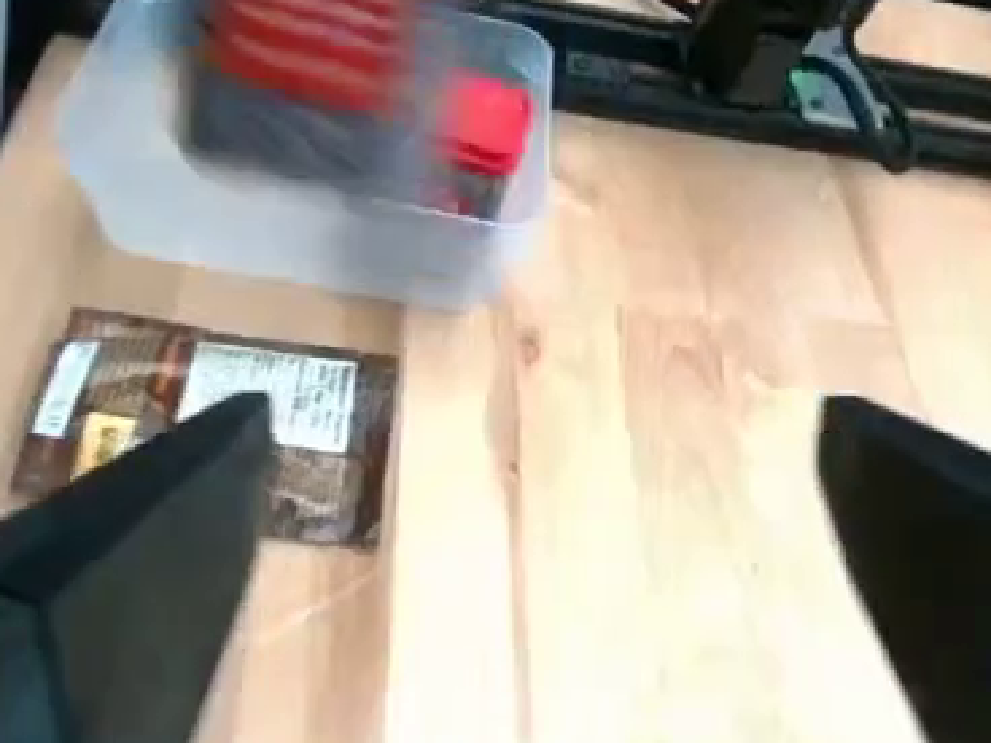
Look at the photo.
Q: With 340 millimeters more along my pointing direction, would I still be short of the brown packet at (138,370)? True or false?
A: False
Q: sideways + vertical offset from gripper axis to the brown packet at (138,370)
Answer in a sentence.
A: In the gripper's own frame, pointing the fingers straight at the brown packet at (138,370) calls for a shift of 12.7 centimeters to the left and 8.4 centimeters down.
